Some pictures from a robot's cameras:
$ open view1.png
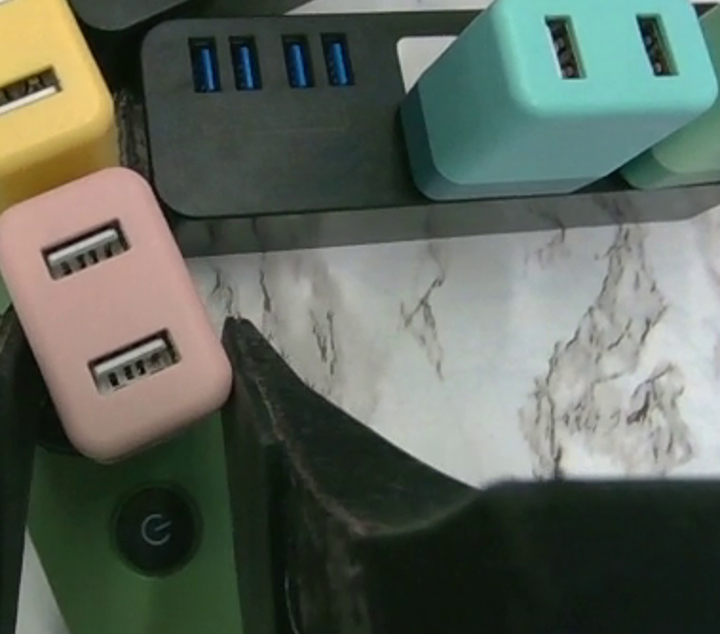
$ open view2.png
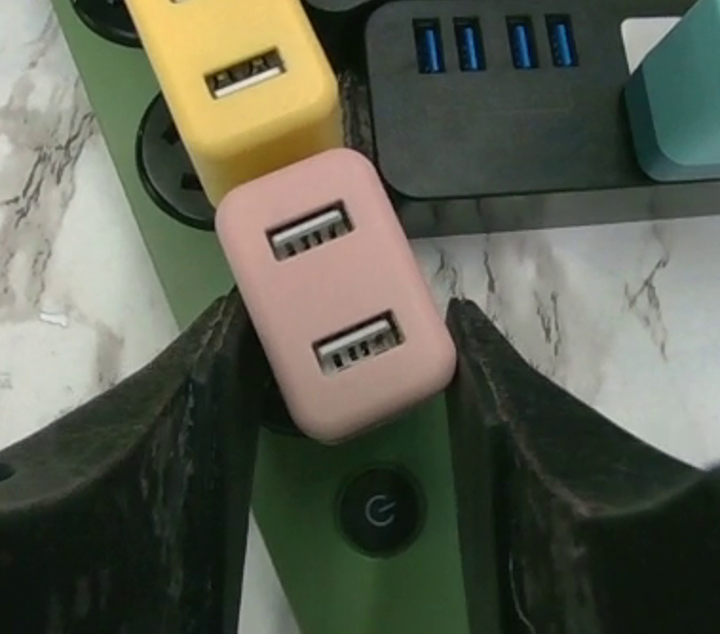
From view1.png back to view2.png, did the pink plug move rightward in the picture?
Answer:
yes
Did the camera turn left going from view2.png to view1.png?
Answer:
no
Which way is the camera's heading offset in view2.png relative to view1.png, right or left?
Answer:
left
